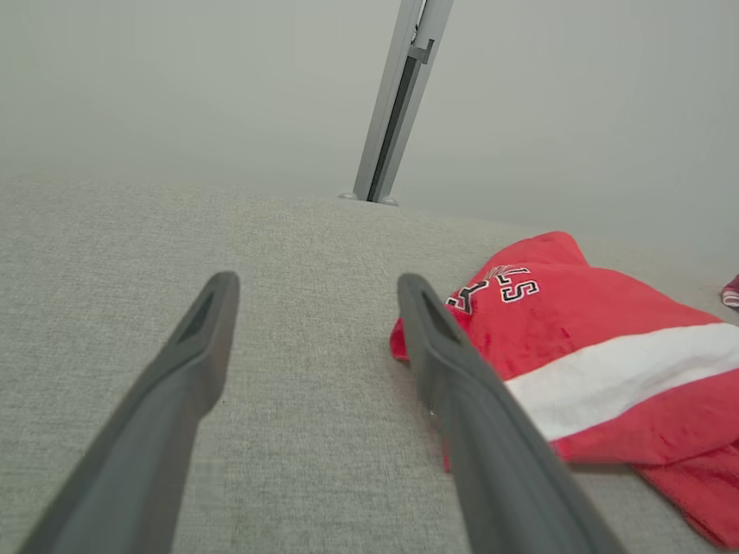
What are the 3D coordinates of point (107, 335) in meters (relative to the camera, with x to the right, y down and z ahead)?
(-0.137, 0.031, 0.210)

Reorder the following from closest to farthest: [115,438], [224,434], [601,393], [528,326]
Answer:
[115,438] < [224,434] < [601,393] < [528,326]

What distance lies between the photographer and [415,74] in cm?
65.7

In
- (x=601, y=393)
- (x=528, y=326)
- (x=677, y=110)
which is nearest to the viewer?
(x=601, y=393)

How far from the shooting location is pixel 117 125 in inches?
23.67

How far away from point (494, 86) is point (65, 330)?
2.240ft

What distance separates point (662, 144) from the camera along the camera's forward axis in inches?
31.17

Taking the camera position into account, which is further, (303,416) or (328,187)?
(328,187)

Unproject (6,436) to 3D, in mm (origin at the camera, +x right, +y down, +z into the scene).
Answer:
(-148, 66, 159)

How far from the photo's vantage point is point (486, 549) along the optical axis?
0.065 m

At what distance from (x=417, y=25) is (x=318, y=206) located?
39.2 centimetres

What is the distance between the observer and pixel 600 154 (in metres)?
0.784

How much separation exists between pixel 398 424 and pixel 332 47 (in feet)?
1.854

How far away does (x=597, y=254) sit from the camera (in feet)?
1.504

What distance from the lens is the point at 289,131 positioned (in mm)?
659

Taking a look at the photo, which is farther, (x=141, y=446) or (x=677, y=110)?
(x=677, y=110)

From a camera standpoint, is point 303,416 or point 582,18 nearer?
point 303,416

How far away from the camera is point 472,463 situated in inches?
2.77

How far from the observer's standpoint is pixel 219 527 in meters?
0.158

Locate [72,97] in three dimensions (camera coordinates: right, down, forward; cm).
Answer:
(-43.7, -26.5, 56.5)

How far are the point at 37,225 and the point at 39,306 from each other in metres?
0.093

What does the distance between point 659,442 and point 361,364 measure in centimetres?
15.1

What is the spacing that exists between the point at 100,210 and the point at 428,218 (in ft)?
0.972
